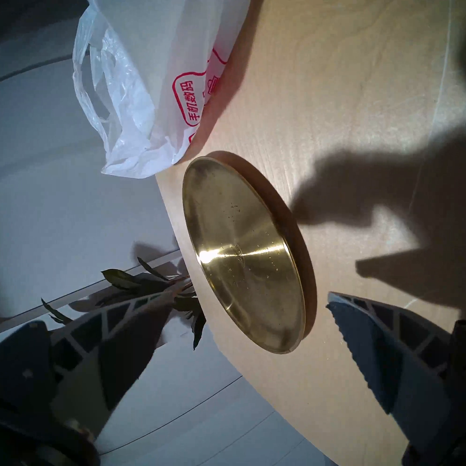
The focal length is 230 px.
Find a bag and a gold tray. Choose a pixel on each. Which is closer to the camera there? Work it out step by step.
Bag: pixel (159, 54), depth ≈ 10.6 cm
Gold tray: pixel (243, 251), depth ≈ 23.9 cm
Compare the depths: 10.6 < 23.9
Closer to the camera: bag
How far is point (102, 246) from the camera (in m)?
1.34
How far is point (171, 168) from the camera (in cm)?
36.3
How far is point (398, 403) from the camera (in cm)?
6.1
